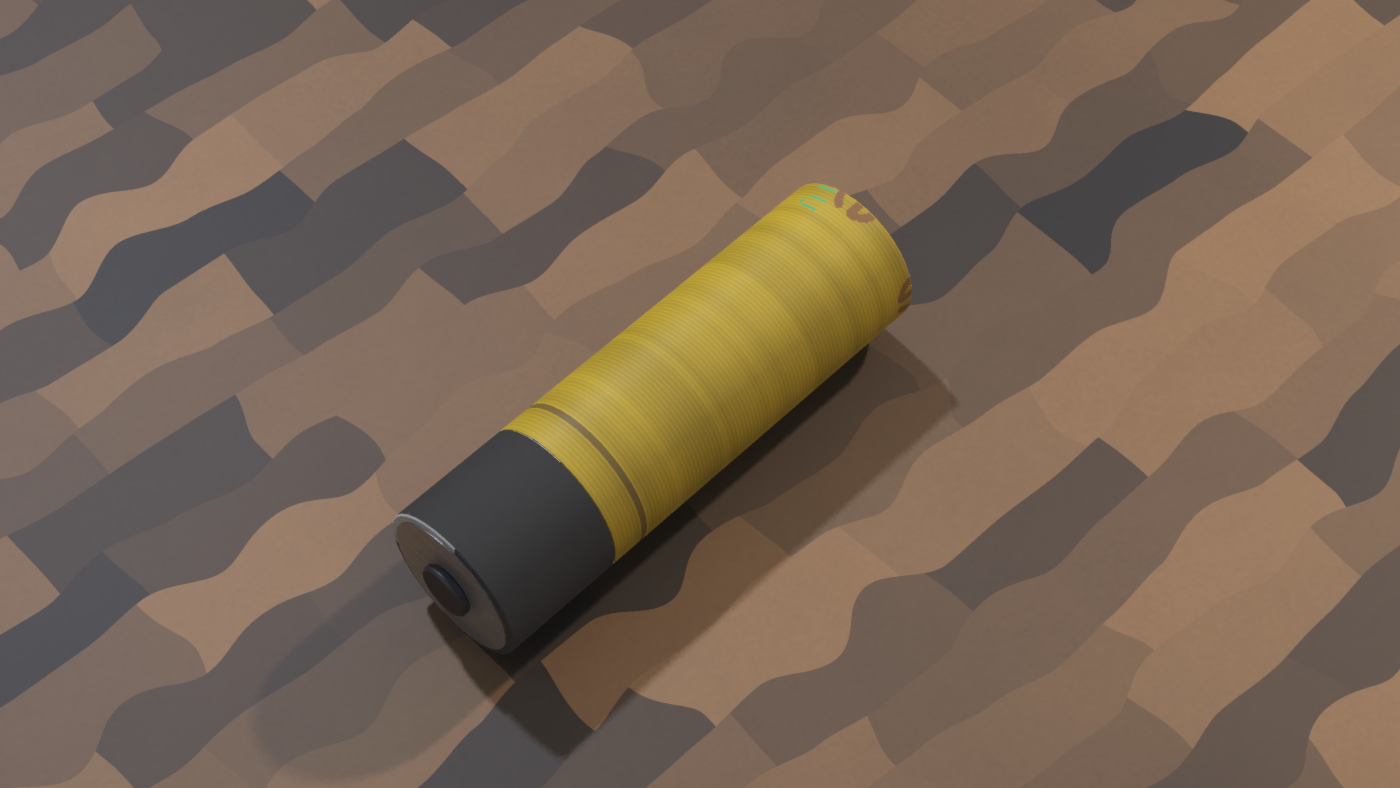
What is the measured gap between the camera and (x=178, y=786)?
0.279 metres

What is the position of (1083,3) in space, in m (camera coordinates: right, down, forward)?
(0.056, -0.057, 0.349)

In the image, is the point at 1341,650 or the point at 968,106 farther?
the point at 968,106

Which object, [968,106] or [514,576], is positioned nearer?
[514,576]

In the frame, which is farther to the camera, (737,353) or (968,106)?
(968,106)

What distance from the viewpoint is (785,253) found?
0.972 feet

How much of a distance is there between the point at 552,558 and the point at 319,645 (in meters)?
0.033

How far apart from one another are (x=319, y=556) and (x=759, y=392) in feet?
0.191

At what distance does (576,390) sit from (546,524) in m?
0.018

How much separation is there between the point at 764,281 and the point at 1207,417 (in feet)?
0.200

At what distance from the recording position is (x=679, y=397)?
285 mm

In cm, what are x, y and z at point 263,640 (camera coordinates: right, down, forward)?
(-5.3, 3.0, 29.0)

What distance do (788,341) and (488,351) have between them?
0.044 meters

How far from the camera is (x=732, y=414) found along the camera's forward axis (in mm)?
289

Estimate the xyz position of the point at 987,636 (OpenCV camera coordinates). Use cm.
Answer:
(3.5, 2.9, 28.9)

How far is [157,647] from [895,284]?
10.1cm

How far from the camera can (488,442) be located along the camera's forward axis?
0.285m

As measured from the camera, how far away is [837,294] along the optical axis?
296 millimetres

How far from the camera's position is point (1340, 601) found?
29.2 centimetres

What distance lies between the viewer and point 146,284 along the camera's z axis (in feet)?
1.051

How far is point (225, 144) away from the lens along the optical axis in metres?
0.334
